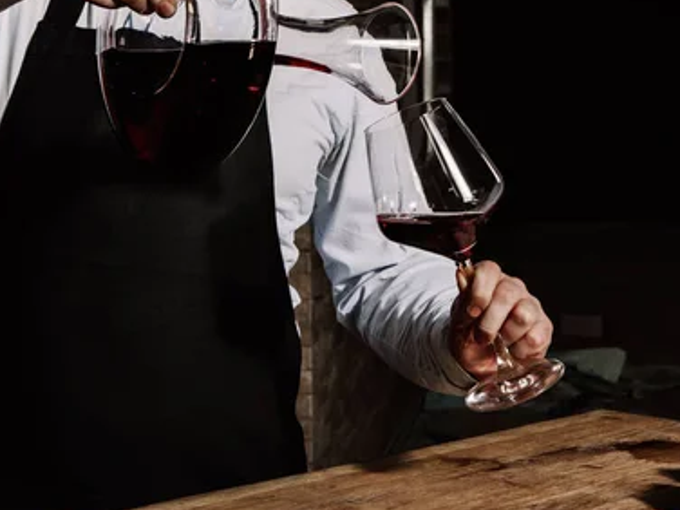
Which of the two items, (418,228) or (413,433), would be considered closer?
(418,228)

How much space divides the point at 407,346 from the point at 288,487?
1.16 ft

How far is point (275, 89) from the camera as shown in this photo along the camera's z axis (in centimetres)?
187

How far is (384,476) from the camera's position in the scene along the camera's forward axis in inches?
58.6

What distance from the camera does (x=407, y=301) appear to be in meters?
1.80

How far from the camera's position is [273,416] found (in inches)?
69.4

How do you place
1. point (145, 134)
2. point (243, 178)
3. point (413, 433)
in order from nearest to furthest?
point (145, 134) → point (243, 178) → point (413, 433)

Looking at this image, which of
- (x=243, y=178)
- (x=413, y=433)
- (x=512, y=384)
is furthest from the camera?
(x=413, y=433)

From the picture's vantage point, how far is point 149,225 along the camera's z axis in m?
1.72

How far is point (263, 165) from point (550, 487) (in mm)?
622

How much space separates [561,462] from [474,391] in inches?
6.6

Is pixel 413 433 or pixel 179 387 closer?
pixel 179 387

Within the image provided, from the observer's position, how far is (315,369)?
3451 mm

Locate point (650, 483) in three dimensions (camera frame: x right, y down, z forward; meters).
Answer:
(0.34, 0.25, 1.47)

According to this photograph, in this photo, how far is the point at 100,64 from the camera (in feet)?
4.09

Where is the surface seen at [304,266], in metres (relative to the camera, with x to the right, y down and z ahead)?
(-0.09, 0.03, 3.30)

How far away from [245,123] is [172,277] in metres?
0.48

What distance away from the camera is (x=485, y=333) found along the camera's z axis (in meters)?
1.43

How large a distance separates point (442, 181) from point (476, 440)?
413 mm

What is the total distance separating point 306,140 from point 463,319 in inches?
19.8

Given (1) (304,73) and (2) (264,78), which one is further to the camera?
(1) (304,73)

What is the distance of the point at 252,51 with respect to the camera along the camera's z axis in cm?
123

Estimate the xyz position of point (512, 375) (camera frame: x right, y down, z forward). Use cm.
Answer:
(19, 13, 147)
